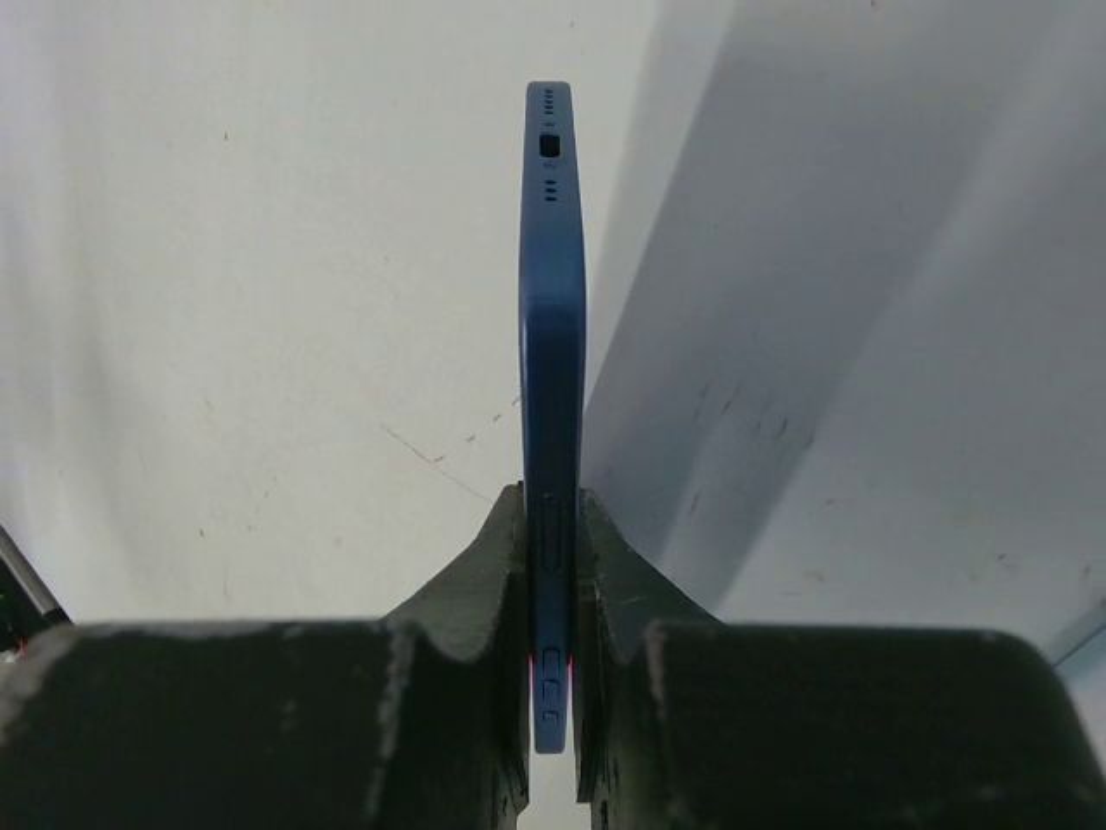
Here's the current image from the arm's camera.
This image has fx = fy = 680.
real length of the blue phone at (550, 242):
0.122 metres.
